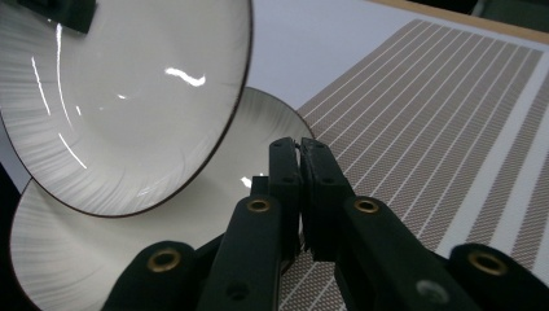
pixel column 304, row 192 camera range - 8.5 cm.
dist pixel column 149, row 127 to pixel column 484, row 53 - 36.7 cm.
excess range of pixel column 484, row 53 relative to pixel column 425, row 188 - 12.0 cm.
nearer the camera, pixel column 149, row 127 or pixel column 264, row 80 - Pixel column 149, row 127.
Euclidean distance pixel column 304, row 192 to pixel column 153, row 150 - 11.4 cm.
pixel column 269, row 235 camera range - 6.1 cm.
est. distance pixel column 264, row 80 to pixel column 269, row 235 - 25.4 cm.
pixel column 153, row 150 distance from lens - 16.5 cm.
